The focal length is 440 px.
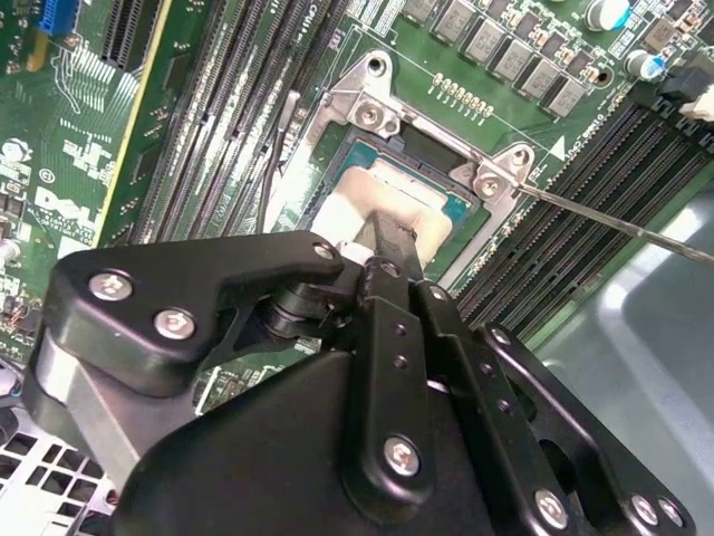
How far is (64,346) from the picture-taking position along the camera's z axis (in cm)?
6.7

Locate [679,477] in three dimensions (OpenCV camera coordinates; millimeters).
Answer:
(92, 60, 123)

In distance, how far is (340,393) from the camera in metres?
0.080

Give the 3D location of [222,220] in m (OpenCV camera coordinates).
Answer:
(-0.048, -0.016, 0.161)

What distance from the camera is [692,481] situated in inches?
4.73

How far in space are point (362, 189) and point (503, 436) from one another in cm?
9.2

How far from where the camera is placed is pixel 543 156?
0.487 ft

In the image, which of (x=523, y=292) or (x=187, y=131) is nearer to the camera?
(x=187, y=131)

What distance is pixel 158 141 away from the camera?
0.453ft

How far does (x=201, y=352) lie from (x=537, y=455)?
0.061 m

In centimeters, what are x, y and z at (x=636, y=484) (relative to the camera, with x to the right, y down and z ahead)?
(5.7, 4.5, 8.9)

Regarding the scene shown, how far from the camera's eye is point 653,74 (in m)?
0.126

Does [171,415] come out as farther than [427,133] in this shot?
No

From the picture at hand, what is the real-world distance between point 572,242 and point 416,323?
0.310 ft

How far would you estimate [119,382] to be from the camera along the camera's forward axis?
6.7cm

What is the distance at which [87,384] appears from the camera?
0.066 m

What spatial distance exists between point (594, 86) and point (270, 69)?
0.101 meters

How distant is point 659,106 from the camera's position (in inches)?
4.94

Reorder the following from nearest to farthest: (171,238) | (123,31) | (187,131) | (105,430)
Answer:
(105,430) → (123,31) → (187,131) → (171,238)

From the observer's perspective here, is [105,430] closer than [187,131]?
Yes

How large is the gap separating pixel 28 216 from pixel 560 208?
0.642 feet

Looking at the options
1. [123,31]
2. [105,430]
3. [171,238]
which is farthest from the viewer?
[171,238]

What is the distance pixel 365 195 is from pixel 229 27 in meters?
0.065
